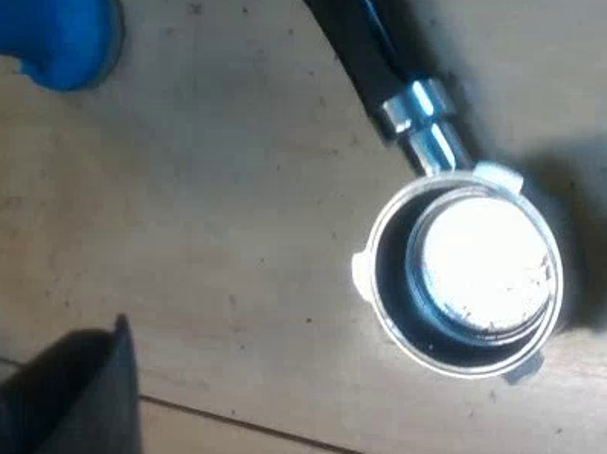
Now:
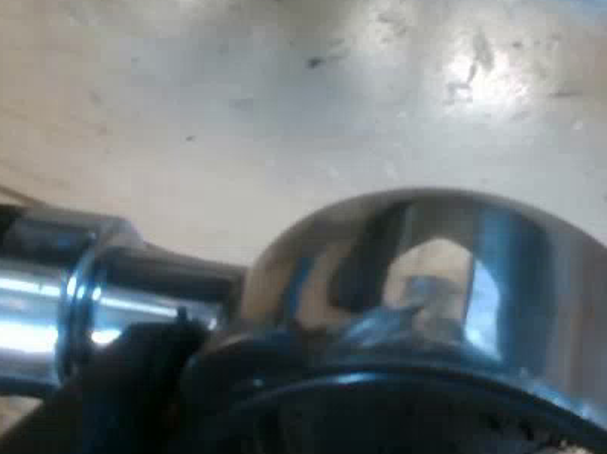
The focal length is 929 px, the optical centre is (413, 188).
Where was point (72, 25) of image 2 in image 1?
[213, 239]
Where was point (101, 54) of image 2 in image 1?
[235, 259]
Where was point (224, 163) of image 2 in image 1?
[337, 339]
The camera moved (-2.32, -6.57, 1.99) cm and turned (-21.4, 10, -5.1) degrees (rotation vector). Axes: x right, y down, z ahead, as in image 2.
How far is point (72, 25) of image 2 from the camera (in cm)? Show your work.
In image 1: (213, 239)
Lens distortion: small
Without the rotation = (213, 239) rotated by (21.4, -10, 5.1) degrees = (28, -155)
Parallax in y = -155 - 25 = -180 px
Pixels from centre = -155 - 188 = -343 px
Depth = (focal length * move down - pixels from centre * move ahead) / parallax = (929 * (-6.57) - (-343) * 1.99) / (-180) = (-6103.53 - (-682.57)) / (-180) = -5420.96 / (-180) = 30.1 cm
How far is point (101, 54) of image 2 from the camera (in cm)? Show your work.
In image 1: (235, 259)
Lens distortion: small
Without the rotation = (235, 259) rotated by (21.4, -10, 5.1) degrees = (55, -129)
Parallax in y = -129 - 54 = -183 px
Pixels from centre = -129 - 188 = -317 px
Depth = (focal length * move down - pixels from centre * move ahead) / parallax = (929 * (-6.57) - (-317) * 1.99) / (-183) = (-6103.53 - (-630.83)) / (-183) = -5472.7 / (-183) = 29.9 cm
